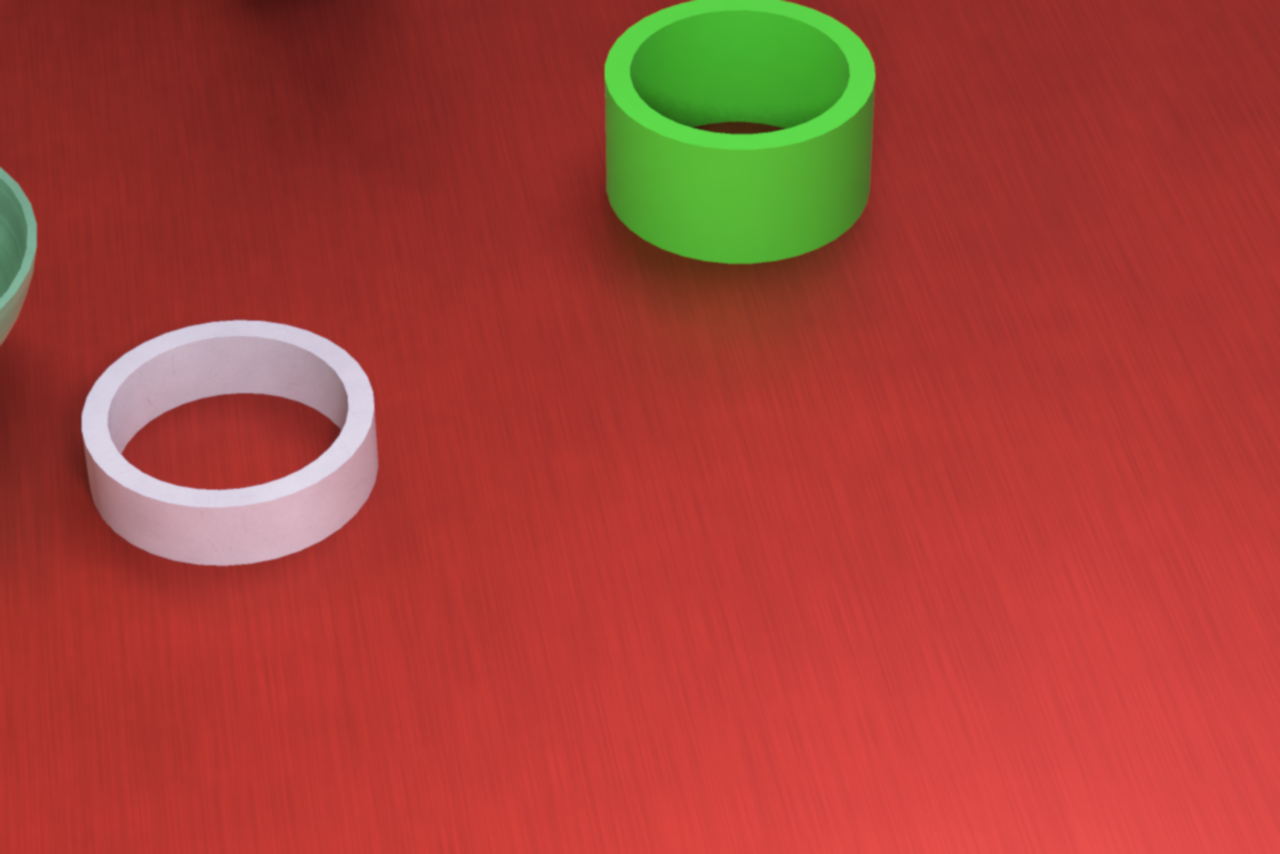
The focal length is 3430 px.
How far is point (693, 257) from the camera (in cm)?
118.3
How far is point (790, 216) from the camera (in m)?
1.17
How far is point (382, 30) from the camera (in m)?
1.29
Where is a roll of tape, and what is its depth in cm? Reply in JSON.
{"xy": [739, 174], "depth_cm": 115.7}
